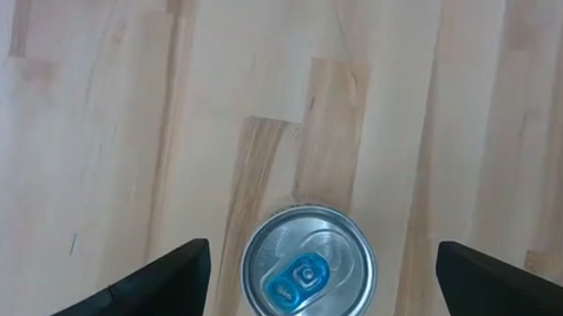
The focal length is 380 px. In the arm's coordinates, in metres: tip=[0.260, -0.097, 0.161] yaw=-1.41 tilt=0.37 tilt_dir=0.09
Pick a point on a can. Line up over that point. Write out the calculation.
Can: at (309, 270)
Spot straight below the gripper: (314, 242)
Offset right in the image ~ -0.002 m
Offset up in the image ~ -0.011 m
Image right, in the arm's axes = (cos(yaw), sin(yaw)) = (cos(-1.41), sin(-1.41)) = (0.160, -0.987)
Image up, in the arm's axes = (-sin(yaw), cos(yaw)) = (0.987, 0.160)
Move = offset right * image right + offset up * image up = -0.002 * (0.160, -0.987) + (-0.011) * (0.987, 0.160) = (-0.011, 0.000) m
Goal = tip + move = (0.260, -0.097) + (-0.011, 0.000) = (0.249, -0.097) m
Length of the move = sqrt((-0.011)**2 + 0.000**2) = 0.011 m
Lined up to begin with (within 0.02 m)? 0.011 < 0.02, so yes
